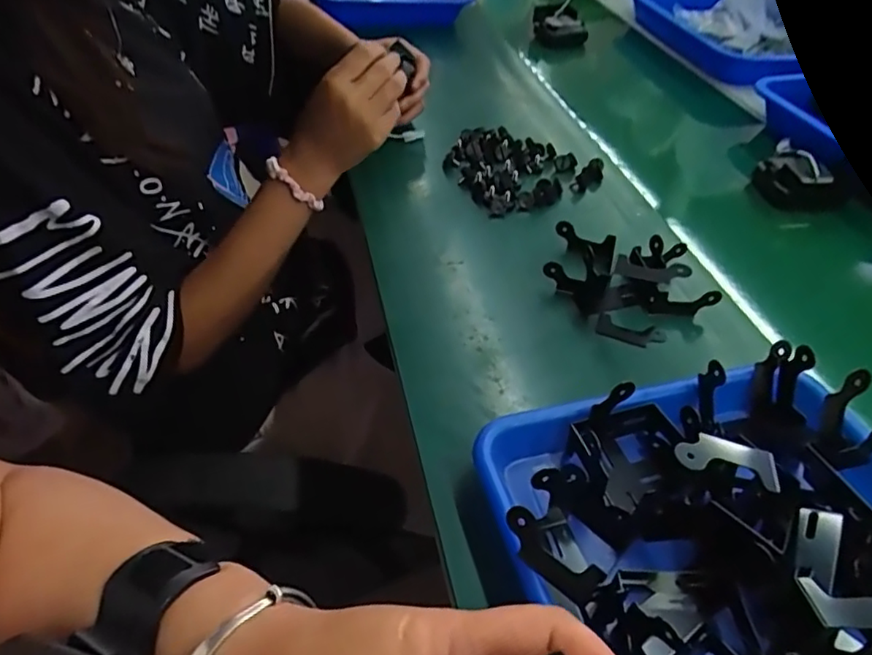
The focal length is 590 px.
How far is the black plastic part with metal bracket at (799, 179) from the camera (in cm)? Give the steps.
Endpoints: (776, 144), (845, 200)
Physical size ≈ 9.3 cm
Size in pixels = sqrt((845 - 776)^2 + (200 - 144)^2) = 89 px
Distance = focal length * physical size / size in pixels = 590 * 9.3 / 89 = 61.7 cm
